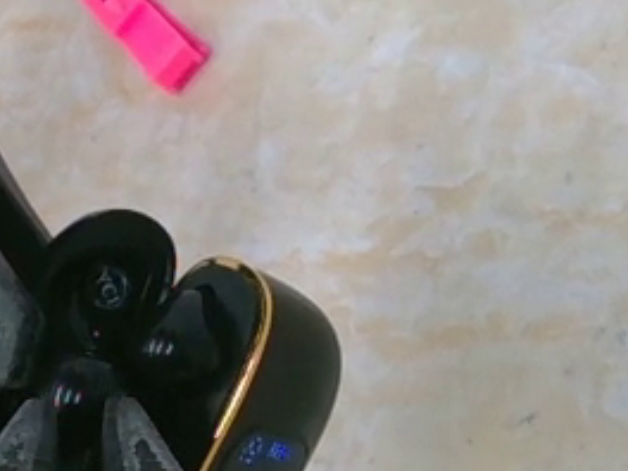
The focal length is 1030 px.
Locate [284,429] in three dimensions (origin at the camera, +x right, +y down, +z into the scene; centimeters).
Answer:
(-0.5, 3.0, 16.0)

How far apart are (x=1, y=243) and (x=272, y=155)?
0.936 feet

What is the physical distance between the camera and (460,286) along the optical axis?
0.388 metres

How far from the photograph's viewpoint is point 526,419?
1.170ft

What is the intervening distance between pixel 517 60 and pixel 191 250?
158mm

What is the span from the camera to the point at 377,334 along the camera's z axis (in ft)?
1.307

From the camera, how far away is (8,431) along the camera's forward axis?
0.121m

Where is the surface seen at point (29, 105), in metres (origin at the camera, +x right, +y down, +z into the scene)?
(-0.164, -0.075, 0.580)

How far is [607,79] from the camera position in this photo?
1.276ft

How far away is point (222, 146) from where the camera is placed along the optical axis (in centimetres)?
48.1

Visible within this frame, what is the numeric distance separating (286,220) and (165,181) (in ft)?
0.259

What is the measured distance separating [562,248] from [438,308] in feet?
0.155

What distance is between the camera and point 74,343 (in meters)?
0.160

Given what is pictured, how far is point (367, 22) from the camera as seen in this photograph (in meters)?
0.461

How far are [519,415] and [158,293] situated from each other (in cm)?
22.1

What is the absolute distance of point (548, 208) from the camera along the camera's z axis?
38.2 centimetres

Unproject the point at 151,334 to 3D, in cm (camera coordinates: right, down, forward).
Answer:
(-2.5, 1.5, 15.7)
